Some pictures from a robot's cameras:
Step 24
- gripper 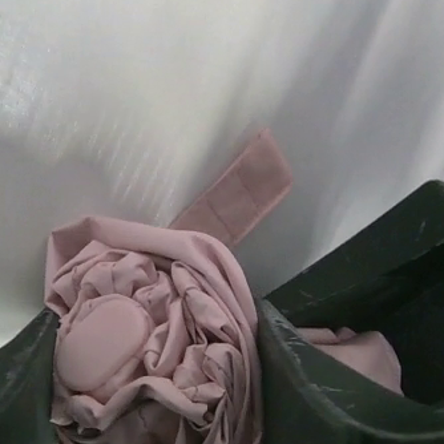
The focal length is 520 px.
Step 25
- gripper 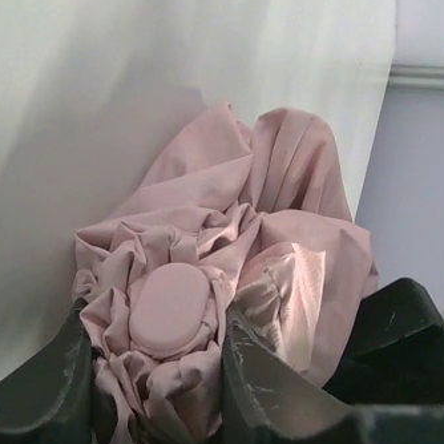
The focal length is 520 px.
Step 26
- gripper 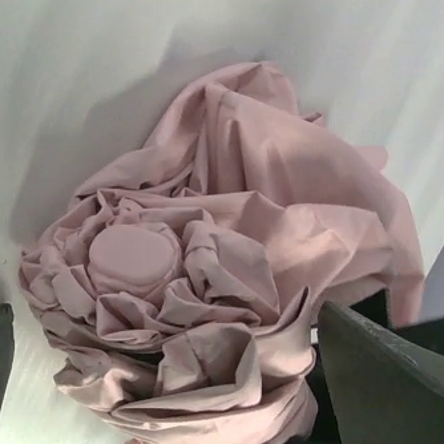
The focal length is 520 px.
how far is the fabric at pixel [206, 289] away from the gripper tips 2.0 cm.
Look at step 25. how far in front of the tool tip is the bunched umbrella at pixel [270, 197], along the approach 4.7 cm or so.
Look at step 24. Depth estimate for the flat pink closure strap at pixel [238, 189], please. It's about 17.8 cm away.
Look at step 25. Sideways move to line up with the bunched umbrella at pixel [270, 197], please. Something like 3.8 cm right.
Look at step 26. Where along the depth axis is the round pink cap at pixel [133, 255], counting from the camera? That's 13.6 cm.
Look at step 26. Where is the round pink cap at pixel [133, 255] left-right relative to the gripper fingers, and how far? About 0.7 cm left, I think.
